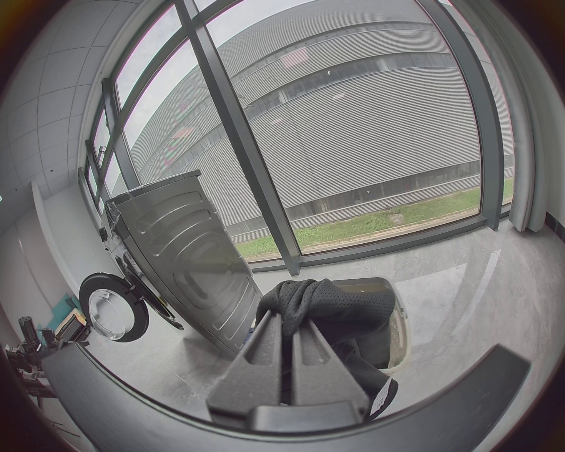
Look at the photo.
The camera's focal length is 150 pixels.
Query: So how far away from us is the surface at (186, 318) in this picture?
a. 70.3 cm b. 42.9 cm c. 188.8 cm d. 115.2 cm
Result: b
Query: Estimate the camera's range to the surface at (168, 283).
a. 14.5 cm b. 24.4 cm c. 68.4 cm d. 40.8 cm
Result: d
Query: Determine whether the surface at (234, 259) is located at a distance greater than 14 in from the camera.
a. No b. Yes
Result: b
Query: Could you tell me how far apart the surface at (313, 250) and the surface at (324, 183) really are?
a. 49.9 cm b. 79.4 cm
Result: a
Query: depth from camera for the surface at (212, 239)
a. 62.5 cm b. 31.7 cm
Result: a
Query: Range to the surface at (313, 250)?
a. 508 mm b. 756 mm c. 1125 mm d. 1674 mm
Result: c
